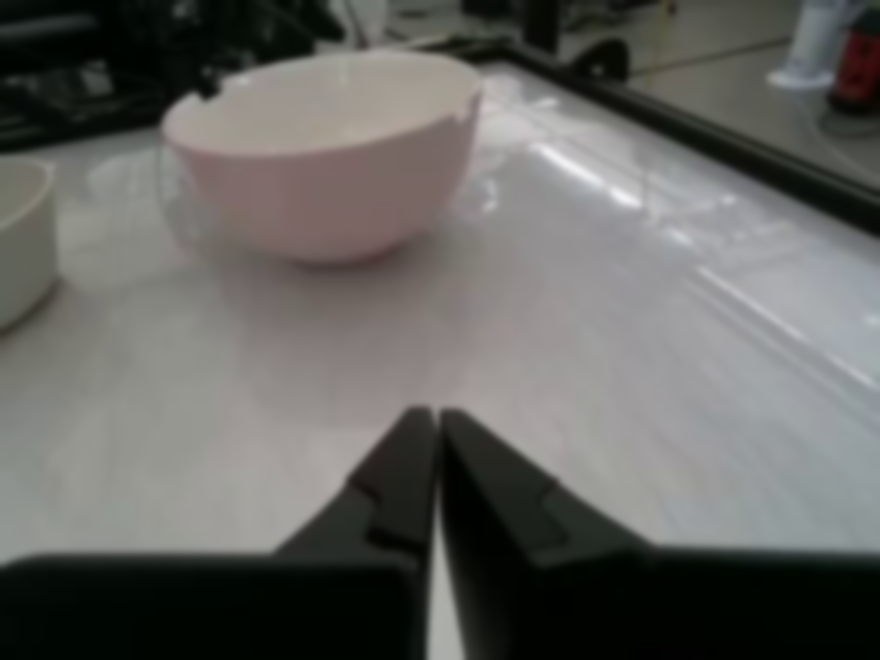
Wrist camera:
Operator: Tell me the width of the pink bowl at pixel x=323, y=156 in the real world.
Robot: 16.3 cm.
